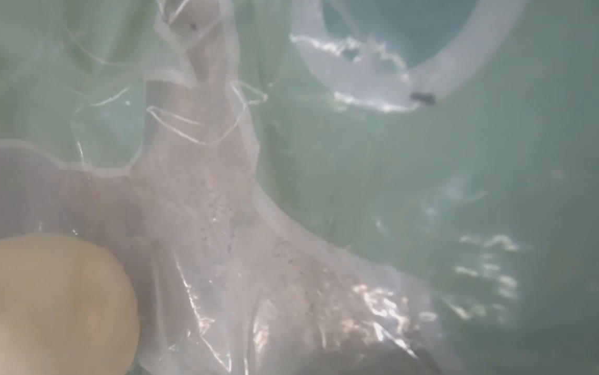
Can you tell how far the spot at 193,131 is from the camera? It's roughly 9.6 centimetres from the lens.
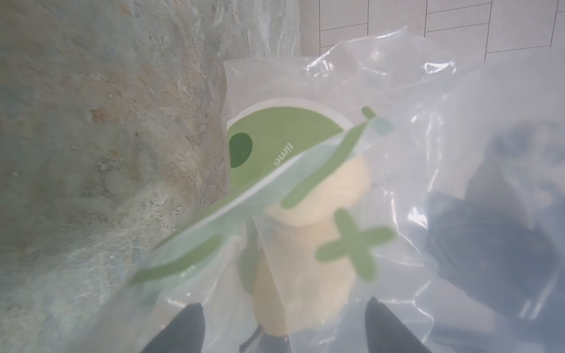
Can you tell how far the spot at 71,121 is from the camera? It's roughly 10.3 centimetres from the lens.
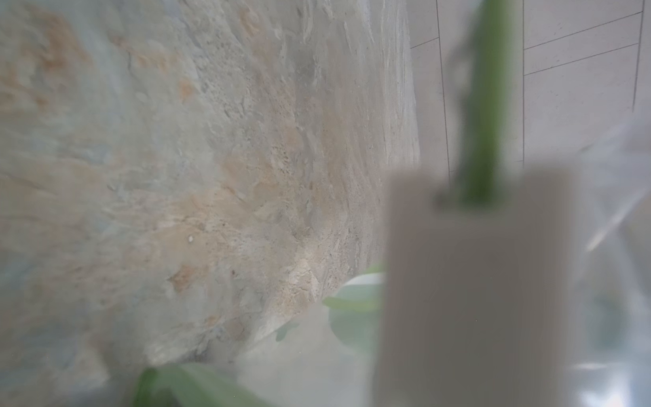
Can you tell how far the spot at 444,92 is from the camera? It's roughly 54.0 centimetres from the lens.
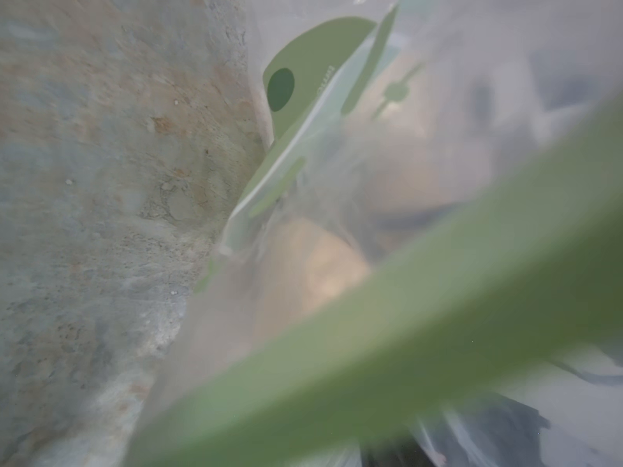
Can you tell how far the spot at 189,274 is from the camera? It's roughly 12.2 centimetres from the lens.
